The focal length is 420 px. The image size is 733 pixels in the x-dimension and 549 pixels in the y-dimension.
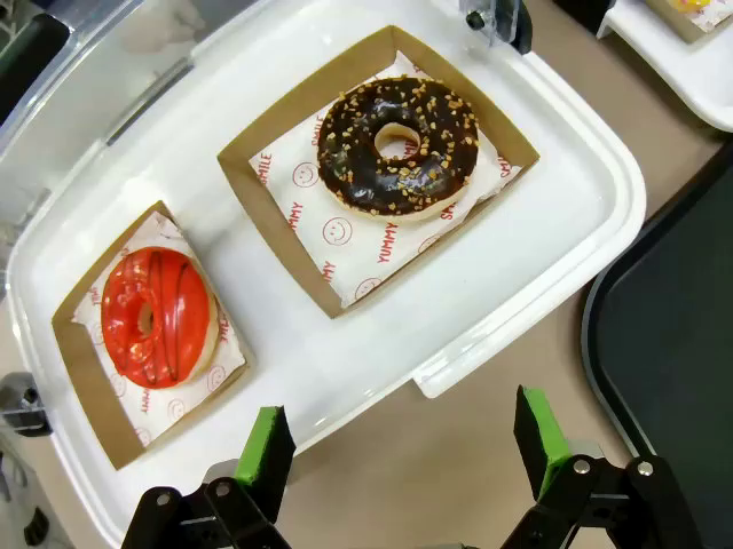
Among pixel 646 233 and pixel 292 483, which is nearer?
pixel 646 233

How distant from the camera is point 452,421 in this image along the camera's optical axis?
0.228m

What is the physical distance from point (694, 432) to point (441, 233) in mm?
212

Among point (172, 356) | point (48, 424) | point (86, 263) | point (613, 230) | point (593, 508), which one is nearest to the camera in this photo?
point (593, 508)

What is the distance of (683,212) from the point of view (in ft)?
0.692

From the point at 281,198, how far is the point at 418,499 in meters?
0.207

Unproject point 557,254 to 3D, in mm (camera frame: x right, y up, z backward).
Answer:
(109, 15, -221)

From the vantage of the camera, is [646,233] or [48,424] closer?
[646,233]

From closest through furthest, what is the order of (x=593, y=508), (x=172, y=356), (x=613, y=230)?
1. (x=593, y=508)
2. (x=613, y=230)
3. (x=172, y=356)

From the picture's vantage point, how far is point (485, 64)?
23.9cm

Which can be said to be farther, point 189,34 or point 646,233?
point 189,34

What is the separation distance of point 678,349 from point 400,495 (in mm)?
195

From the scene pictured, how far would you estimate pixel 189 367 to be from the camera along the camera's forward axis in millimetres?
231

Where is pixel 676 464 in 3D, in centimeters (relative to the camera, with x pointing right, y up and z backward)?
(19.7, -11.7, -19.2)

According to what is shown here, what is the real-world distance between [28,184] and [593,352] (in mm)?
435

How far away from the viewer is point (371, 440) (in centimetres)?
23.6

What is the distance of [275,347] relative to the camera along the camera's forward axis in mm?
250

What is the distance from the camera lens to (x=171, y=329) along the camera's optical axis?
0.225 m

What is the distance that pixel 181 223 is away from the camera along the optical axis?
0.917 ft

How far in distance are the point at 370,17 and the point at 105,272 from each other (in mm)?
274

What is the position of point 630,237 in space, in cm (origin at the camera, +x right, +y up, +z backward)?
(14.7, 2.4, -19.9)

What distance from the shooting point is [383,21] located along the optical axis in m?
0.270

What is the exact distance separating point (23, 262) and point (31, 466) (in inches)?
8.19
